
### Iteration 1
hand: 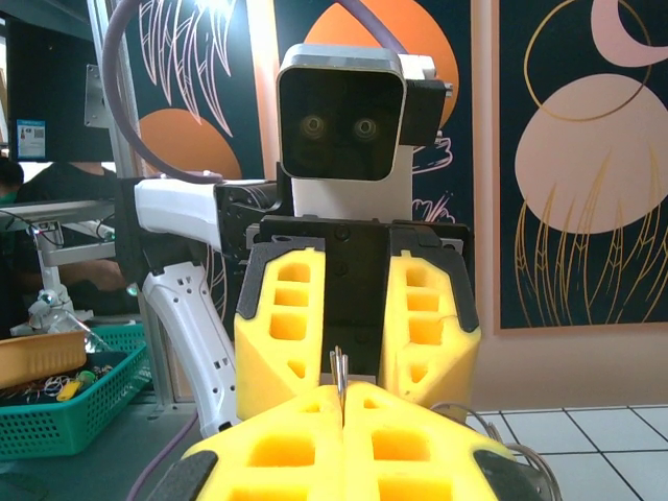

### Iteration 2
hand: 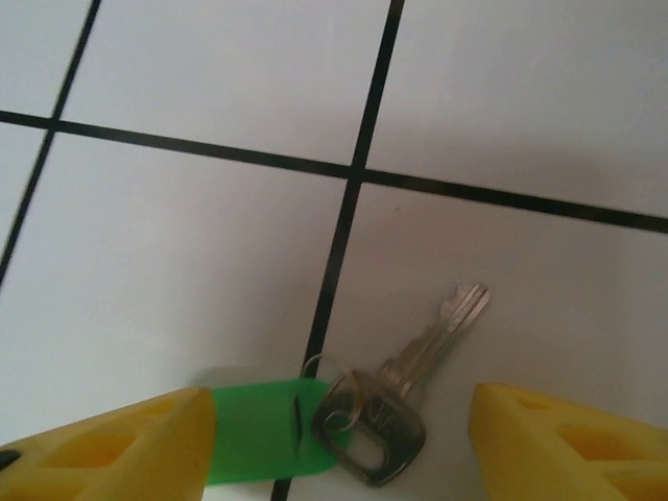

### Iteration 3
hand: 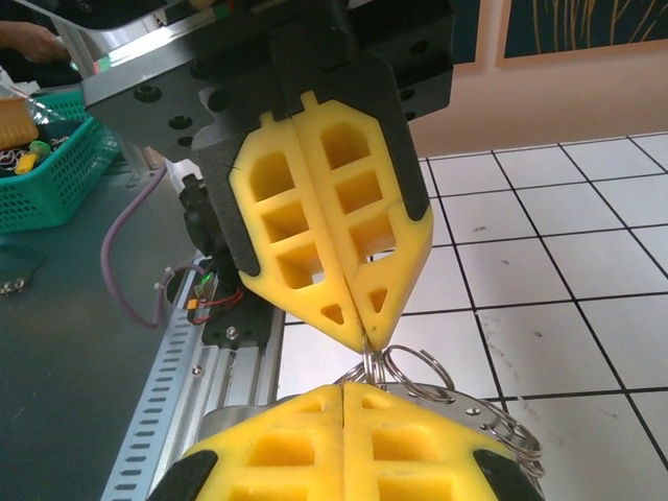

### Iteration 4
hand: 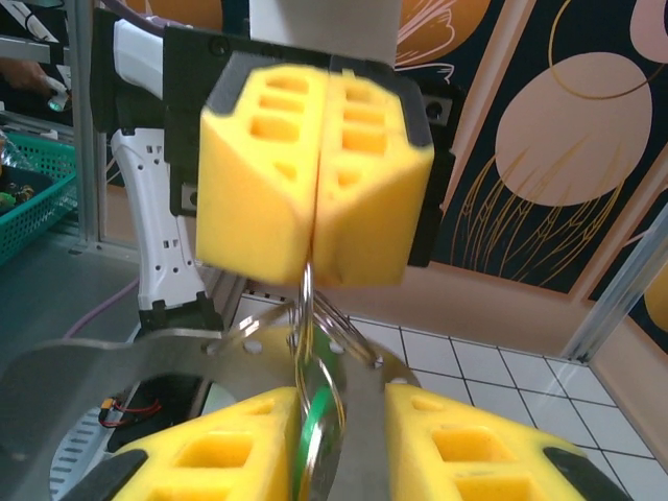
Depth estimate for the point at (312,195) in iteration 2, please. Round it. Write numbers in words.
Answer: Eleven centimetres
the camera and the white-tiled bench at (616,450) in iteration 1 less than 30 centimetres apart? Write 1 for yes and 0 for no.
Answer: 0
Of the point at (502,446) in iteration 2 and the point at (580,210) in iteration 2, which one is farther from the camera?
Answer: The point at (580,210) in iteration 2
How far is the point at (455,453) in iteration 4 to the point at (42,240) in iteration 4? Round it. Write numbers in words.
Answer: Eighty-four centimetres
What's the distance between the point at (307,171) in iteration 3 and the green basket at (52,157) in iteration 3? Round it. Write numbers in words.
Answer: Sixty-three centimetres
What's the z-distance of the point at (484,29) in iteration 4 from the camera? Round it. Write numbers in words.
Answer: Sixty centimetres
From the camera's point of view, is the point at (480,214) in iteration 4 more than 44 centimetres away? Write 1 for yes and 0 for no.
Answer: 1
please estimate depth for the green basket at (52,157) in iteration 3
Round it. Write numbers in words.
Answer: Fifty-eight centimetres
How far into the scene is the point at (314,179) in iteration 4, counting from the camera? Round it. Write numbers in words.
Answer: Eight centimetres
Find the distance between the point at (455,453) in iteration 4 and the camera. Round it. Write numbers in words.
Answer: Seven centimetres
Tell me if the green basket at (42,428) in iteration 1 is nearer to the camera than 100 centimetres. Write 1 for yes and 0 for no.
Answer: 1
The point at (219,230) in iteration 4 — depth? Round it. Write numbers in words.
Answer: Eight centimetres
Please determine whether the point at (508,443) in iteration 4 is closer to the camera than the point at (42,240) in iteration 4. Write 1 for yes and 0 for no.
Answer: 1
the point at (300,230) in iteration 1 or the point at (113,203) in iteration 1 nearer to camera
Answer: The point at (300,230) in iteration 1
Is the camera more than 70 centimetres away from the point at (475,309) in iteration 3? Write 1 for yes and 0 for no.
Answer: 0
